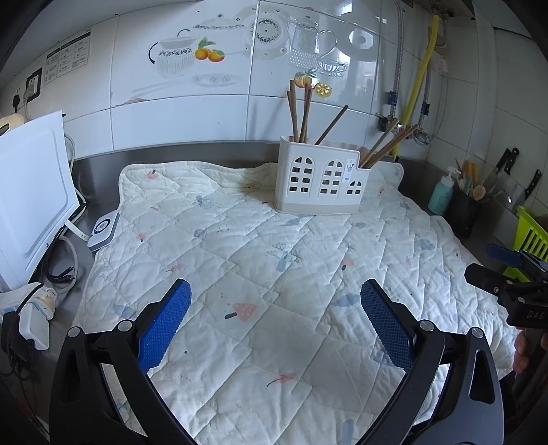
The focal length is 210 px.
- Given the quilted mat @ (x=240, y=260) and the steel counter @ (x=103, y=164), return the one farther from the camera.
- The steel counter
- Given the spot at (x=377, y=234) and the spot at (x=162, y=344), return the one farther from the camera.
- The spot at (x=377, y=234)
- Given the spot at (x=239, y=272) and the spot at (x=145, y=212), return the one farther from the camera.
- The spot at (x=145, y=212)
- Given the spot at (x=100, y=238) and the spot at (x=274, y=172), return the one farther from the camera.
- The spot at (x=274, y=172)
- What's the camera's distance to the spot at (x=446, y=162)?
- Around 54.1 cm
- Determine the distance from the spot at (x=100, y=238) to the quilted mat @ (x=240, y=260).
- Around 25.5 cm
